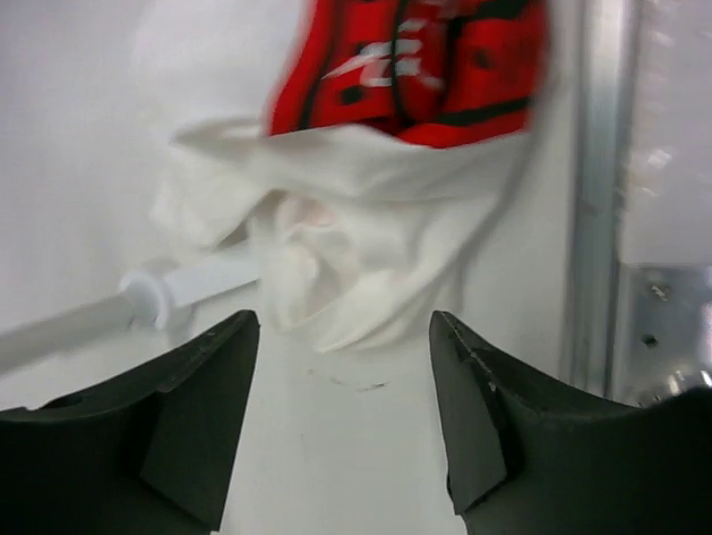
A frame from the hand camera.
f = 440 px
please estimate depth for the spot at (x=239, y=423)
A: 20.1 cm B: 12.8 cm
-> B
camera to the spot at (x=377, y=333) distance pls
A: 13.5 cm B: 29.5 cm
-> B
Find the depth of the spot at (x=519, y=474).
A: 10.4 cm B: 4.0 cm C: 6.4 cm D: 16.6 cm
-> C
